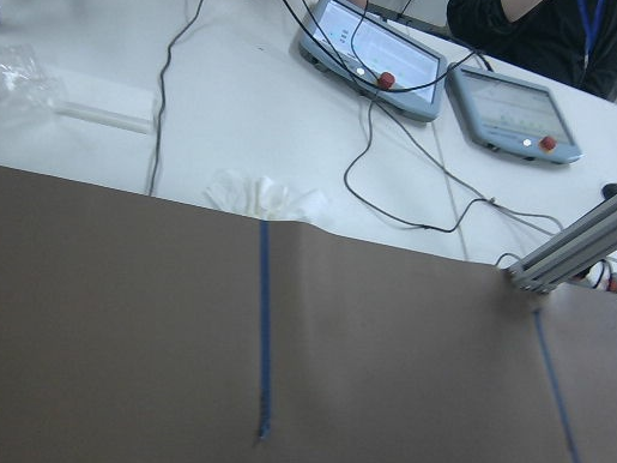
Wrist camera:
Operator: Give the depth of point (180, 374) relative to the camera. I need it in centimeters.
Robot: The depth is 50.2 centimeters.
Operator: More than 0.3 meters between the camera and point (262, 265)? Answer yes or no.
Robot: Yes
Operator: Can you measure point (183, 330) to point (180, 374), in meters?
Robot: The distance is about 0.044 meters.
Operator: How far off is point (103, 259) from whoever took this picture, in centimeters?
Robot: Maybe 52.9 centimeters.
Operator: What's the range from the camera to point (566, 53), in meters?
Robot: I'd say 1.597 meters.
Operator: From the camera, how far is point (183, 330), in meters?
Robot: About 0.527 meters from the camera.
